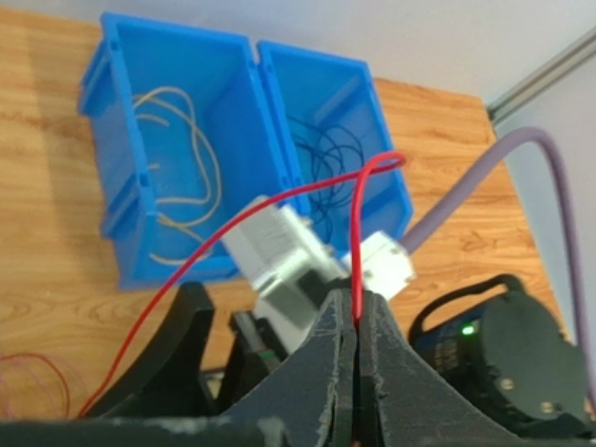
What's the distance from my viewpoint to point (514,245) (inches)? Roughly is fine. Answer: approximately 38 in
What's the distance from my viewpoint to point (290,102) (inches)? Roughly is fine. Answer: approximately 31 in
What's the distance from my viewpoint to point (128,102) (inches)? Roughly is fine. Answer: approximately 22 in
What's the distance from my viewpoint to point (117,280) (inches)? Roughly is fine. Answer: approximately 24 in
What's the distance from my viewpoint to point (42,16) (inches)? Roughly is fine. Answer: approximately 27 in
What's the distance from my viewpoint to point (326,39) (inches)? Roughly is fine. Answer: approximately 33 in
